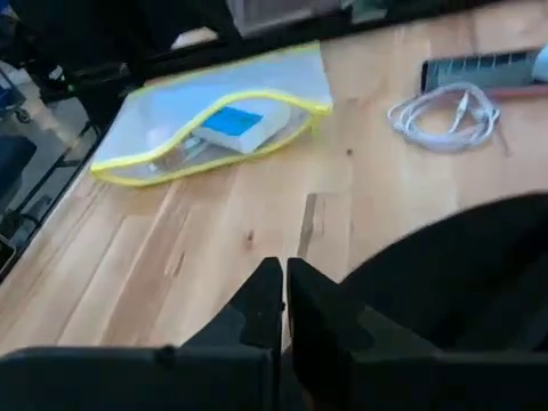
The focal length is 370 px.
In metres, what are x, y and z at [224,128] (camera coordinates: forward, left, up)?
(0.431, 0.058, 0.090)

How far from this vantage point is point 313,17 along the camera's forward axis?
60.1 cm

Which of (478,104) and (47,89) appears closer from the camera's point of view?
(478,104)

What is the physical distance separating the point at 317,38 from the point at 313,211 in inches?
14.18

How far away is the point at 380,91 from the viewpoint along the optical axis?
0.461 meters

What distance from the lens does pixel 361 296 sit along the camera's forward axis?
0.244 metres

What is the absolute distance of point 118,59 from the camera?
0.746 meters

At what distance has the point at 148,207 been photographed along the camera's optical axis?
43.9 centimetres

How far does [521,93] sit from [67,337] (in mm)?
502

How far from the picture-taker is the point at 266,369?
3.5 centimetres

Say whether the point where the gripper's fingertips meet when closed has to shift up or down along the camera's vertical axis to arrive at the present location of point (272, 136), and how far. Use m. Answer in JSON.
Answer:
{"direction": "up", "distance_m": 0.102}

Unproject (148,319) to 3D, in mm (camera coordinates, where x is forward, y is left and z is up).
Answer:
(328, 113, -103)

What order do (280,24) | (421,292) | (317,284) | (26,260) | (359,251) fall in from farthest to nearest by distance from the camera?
1. (280,24)
2. (26,260)
3. (359,251)
4. (421,292)
5. (317,284)

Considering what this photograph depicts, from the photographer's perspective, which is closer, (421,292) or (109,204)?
(421,292)

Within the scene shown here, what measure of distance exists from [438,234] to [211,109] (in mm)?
275

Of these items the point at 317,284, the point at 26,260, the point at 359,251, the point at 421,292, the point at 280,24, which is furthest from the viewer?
the point at 280,24

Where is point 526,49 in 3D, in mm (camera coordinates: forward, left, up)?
(417, -272, 168)

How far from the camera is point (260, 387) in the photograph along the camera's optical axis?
0.116ft

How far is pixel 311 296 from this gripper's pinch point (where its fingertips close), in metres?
0.031

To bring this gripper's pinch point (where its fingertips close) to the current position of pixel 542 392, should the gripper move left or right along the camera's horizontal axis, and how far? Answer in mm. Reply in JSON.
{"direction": "right", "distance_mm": 23}

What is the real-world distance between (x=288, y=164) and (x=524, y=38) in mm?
315

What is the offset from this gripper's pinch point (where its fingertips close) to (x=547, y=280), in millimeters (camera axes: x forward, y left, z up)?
(85, -134, -19)

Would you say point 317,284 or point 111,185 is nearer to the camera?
point 317,284

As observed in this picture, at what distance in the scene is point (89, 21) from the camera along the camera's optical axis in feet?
2.301

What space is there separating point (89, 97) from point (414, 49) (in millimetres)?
619

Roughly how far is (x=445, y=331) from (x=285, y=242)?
16.2cm

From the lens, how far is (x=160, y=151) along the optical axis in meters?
0.448
